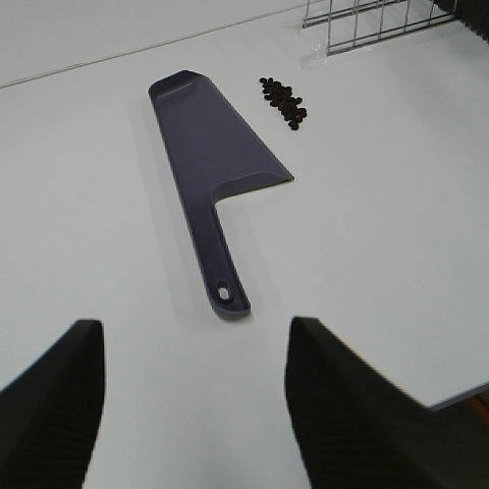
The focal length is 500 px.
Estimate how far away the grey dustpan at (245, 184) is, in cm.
51.3
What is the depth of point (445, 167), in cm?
49.9
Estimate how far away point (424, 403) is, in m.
0.355
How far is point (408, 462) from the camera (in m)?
0.065
